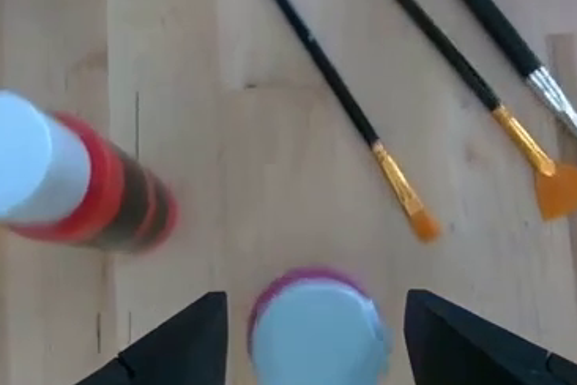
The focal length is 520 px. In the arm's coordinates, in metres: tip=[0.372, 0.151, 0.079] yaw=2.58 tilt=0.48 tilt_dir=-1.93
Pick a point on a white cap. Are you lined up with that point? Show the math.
White cap: at (316, 343)
Going straight down, the gripper lands at: (329, 317)
Offset right in the picture ≈ -0.003 m
Offset up in the picture ≈ -0.004 m
Picture right, in the arm's axes = (cos(yaw), sin(yaw)) = (cos(2.58), sin(2.58)) = (-0.846, 0.533)
Picture up, in the arm's axes = (-sin(yaw), cos(yaw)) = (-0.533, -0.846)
Move = offset right × picture right + offset up × picture up = -0.003 × (-0.846, 0.533) + (-0.004) × (-0.533, -0.846) = (0.005, 0.002) m
New position = tip + move = (0.372, 0.151) + (0.005, 0.002) = (0.377, 0.153) m
Length of the move = √(0.005² + 0.002²) = 0.005 m
Lined up (within 0.02 m)? 0.005 < 0.02, so yes
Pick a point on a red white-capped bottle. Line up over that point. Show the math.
Red white-capped bottle: at (37, 171)
Going straight down, the gripper lands at: (329, 317)
Offset right in the picture ≈ -0.061 m
Offset up in the picture ≈ 0.030 m
Picture right, in the arm's axes = (cos(yaw), sin(yaw)) = (cos(2.58), sin(2.58)) = (-0.846, 0.533)
Picture up, in the arm's axes = (-sin(yaw), cos(yaw)) = (-0.533, -0.846)
Move = offset right × picture right + offset up × picture up = -0.061 × (-0.846, 0.533) + 0.030 × (-0.533, -0.846) = (0.036, -0.058) m
New position = tip + move = (0.372, 0.151) + (0.036, -0.058) = (0.408, 0.093) m
Length of the move = √(0.036² + (-0.058)²) = 0.068 m
Lined up before moving (within 0.02 m)? 0.068 ≥ 0.02, so no
